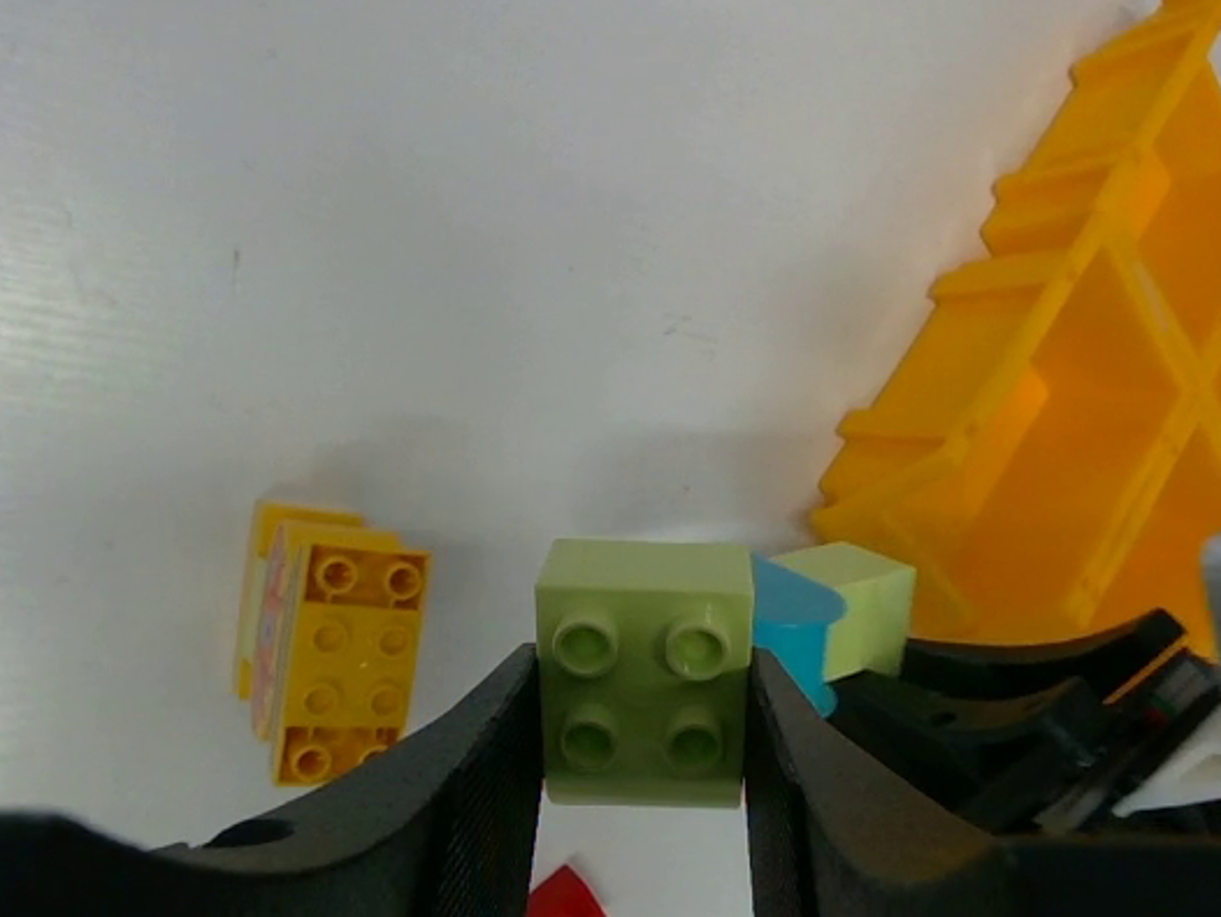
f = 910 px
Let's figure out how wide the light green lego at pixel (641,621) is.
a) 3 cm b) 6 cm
a

